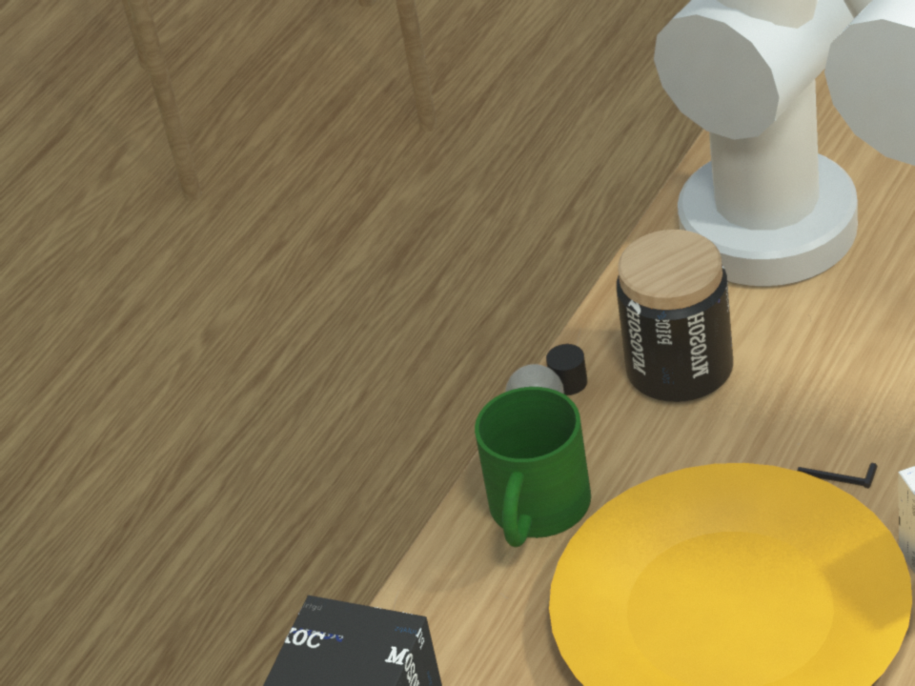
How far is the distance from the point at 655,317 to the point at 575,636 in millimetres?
244

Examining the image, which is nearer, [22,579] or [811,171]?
[811,171]

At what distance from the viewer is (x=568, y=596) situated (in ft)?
4.824

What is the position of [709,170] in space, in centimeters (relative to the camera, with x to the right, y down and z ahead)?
(19.9, -13.7, 174.8)

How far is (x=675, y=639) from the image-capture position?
56.97 inches

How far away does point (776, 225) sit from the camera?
66.22 inches

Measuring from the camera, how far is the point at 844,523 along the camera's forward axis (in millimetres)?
1486

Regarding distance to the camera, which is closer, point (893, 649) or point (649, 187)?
point (893, 649)

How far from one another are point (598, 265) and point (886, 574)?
5.623 feet

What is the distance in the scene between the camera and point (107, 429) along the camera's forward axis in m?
3.032

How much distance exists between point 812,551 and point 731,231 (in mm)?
307

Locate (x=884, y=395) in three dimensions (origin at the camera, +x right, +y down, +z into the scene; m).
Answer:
(0.307, 0.038, 1.589)

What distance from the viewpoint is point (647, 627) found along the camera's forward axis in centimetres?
145.8

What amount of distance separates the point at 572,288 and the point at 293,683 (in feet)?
6.379

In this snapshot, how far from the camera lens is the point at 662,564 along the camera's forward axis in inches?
58.89

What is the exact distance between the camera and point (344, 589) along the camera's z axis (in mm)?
2757
